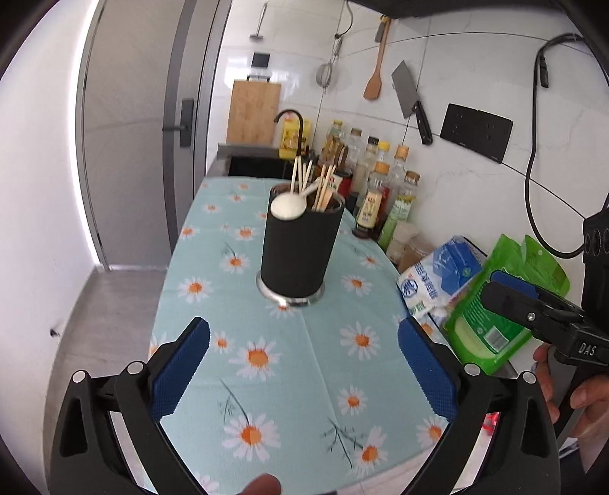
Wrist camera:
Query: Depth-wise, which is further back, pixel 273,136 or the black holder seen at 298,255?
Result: pixel 273,136
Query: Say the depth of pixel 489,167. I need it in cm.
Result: about 31.6 centimeters
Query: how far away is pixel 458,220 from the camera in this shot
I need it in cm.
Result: about 40.6 centimeters
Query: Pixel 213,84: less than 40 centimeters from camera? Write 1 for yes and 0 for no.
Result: 0
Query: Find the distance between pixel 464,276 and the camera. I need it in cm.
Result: about 33.2 centimeters
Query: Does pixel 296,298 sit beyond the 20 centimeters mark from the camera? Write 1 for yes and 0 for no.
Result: 1
